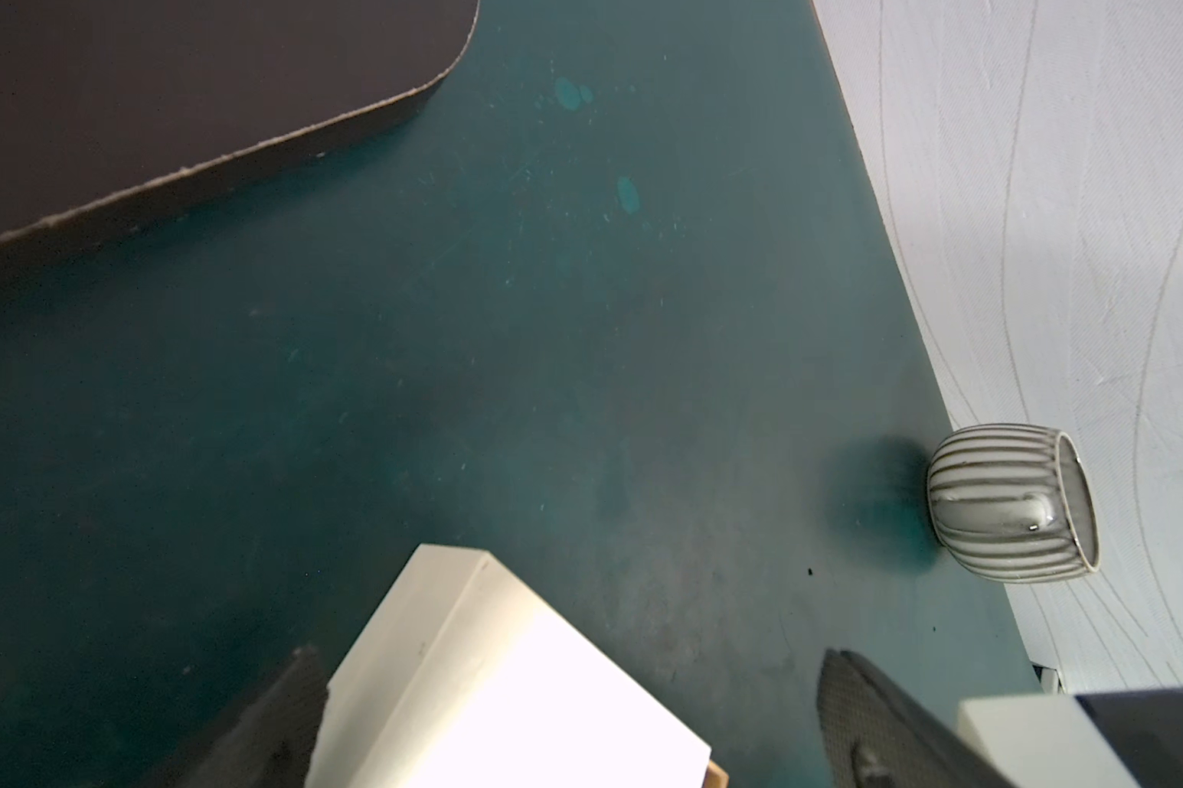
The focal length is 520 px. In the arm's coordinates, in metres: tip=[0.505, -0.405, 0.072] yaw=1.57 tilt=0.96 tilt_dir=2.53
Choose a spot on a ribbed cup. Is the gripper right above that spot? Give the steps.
Ribbed cup: at (1004, 504)
Where the gripper would land: (523, 667)
Error right in the picture ≈ 0.328 m
Error up in the picture ≈ 0.042 m
Picture right, in the arm's axes = (cos(yaw), sin(yaw)) = (cos(1.57), sin(1.57)) = (0.001, 1.000)
Picture up, in the arm's axes = (-sin(yaw), cos(yaw)) = (-1.000, 0.001)
Move = error right × picture right + error up × picture up = 0.328 × (0.001, 1.000) + 0.042 × (-1.000, 0.001) = (-0.042, 0.328) m
Goal = tip + move = (0.505, -0.405) + (-0.042, 0.328) = (0.463, -0.077) m
Distance to move = √((-0.042)² + 0.328²) = 0.331 m
Lined up (within 0.02 m)? 0.331 ≥ 0.02, so no
